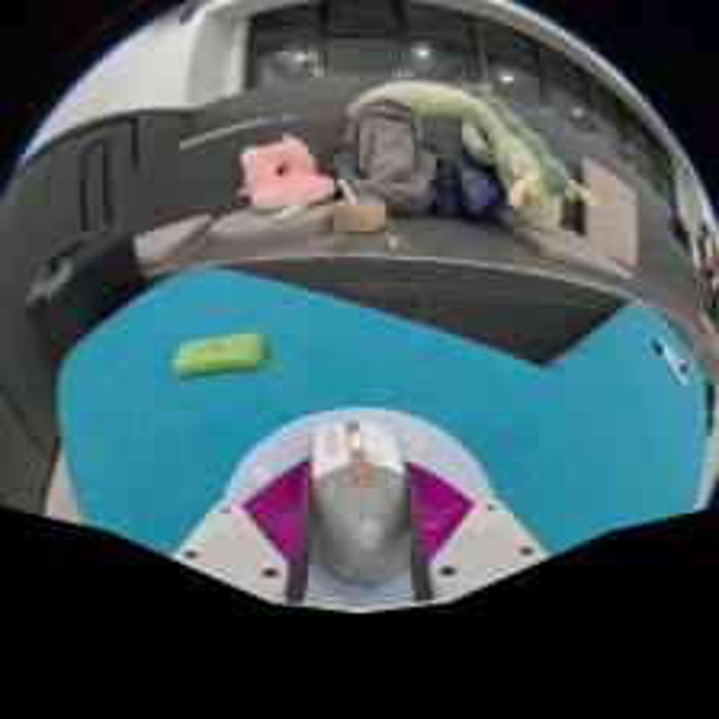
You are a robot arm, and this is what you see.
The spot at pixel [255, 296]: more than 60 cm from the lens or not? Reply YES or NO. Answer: NO
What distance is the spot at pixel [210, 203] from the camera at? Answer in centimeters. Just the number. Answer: 95.4
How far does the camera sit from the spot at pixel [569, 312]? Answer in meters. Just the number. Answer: 0.578
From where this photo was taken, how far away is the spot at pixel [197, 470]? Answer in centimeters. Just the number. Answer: 19.5
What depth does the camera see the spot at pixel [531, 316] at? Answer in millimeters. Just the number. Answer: 599
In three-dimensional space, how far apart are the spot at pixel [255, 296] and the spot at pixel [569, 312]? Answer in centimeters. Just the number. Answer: 73.7
